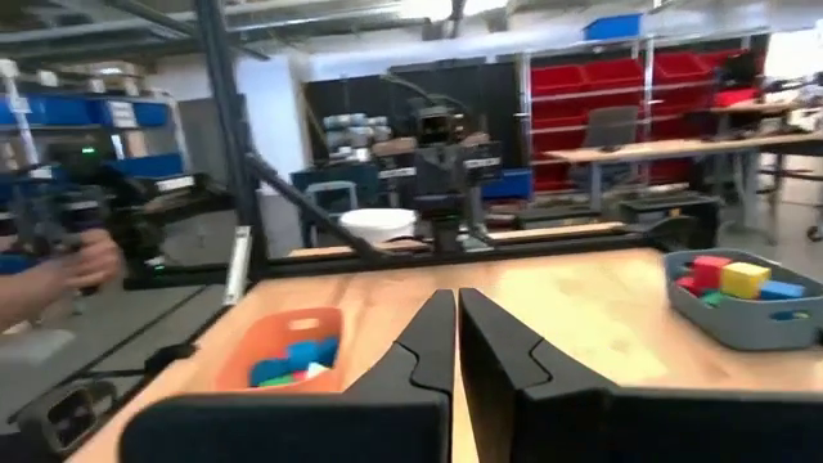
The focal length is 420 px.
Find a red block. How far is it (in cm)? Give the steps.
Position in the image: (710, 264)
Endpoints: (712, 256), (712, 288)
Size in pixels = 288 − 256 = 32 px
Physical size ≈ 3.8 cm
Depth = focal length × physical size / size in pixels = 420 × 3.8 / 32 = 49.9 cm
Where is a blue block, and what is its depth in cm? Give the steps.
Position in the image: (270, 368)
Endpoints: (249, 377), (286, 362)
Size in pixels = √((286 − 249)² + (377 − 362)²) = 40 px
Physical size ≈ 3.8 cm
Depth = focal length × physical size / size in pixels = 420 × 3.8 / 40 = 39.9 cm
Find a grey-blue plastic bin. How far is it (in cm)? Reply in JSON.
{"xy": [738, 322], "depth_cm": 40.6}
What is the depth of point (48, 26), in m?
3.727
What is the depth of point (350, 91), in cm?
373.2
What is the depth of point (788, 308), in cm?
38.9
